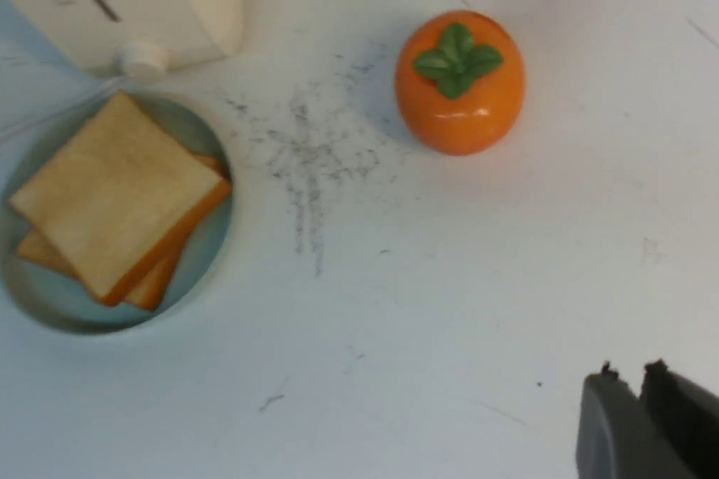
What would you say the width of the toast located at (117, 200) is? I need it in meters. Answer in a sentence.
In reality, the toast located at (117, 200) is 0.108 m wide.

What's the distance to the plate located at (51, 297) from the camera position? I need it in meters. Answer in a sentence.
From the lens, the plate located at (51, 297) is about 0.459 m away.

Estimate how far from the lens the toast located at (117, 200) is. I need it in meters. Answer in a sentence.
By my estimate, the toast located at (117, 200) is 0.434 m from the camera.

